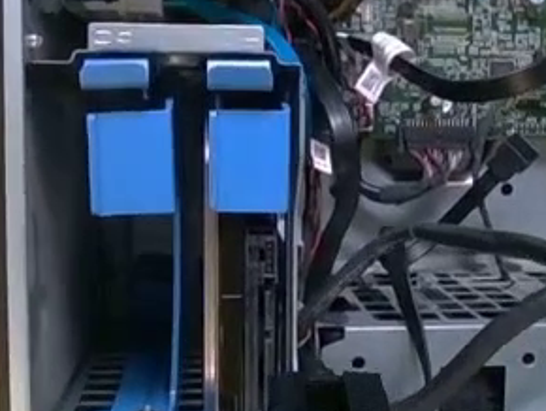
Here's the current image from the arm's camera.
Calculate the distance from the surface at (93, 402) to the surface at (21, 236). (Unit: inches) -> 3.6
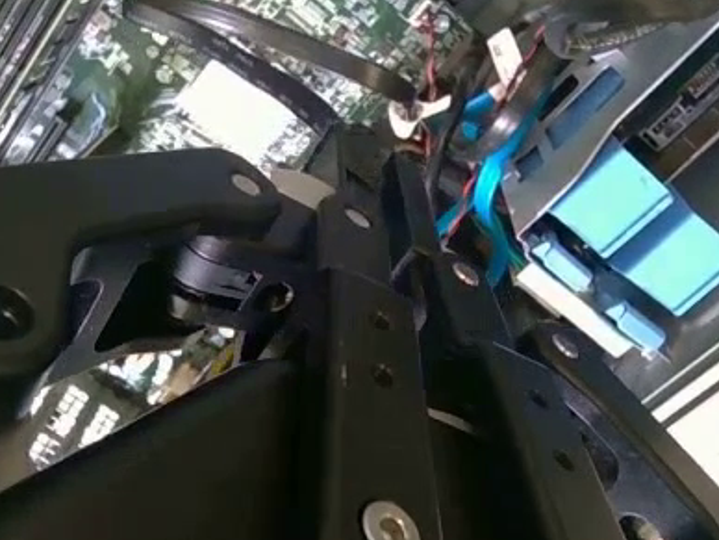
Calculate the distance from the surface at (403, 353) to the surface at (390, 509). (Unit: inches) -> 1.0
